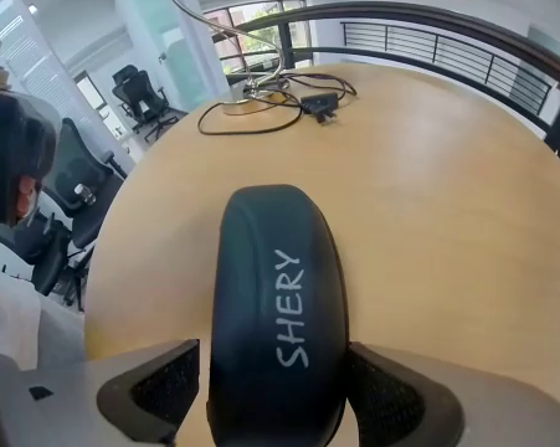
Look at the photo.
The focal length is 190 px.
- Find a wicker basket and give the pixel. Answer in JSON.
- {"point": null}
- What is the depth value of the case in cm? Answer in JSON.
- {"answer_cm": 8.4}
